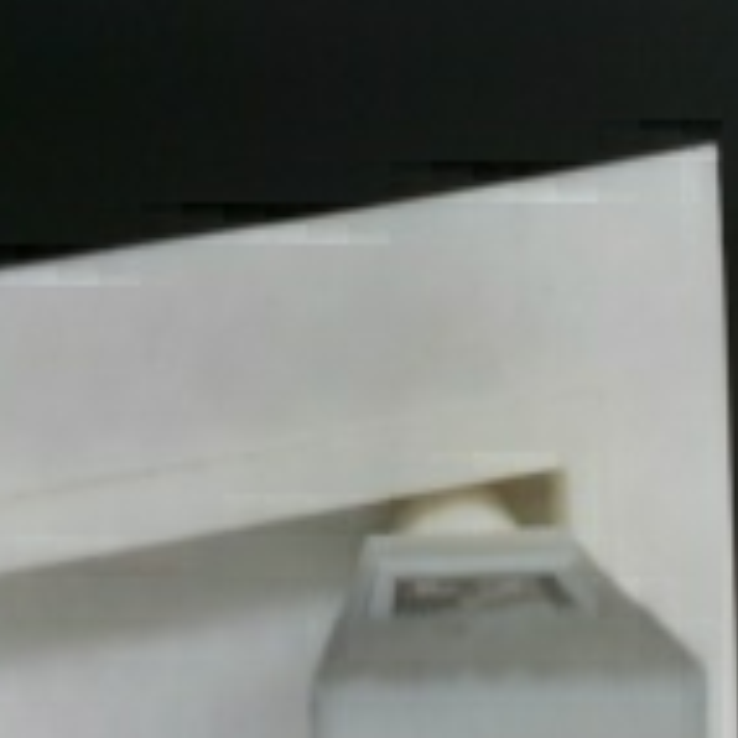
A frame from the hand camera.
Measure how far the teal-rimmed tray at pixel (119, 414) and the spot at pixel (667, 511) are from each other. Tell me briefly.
I can't answer that: there isn't a teal-rimmed tray in the photo.
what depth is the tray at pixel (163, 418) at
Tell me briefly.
Approximately 132 mm.
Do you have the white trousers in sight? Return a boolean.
False
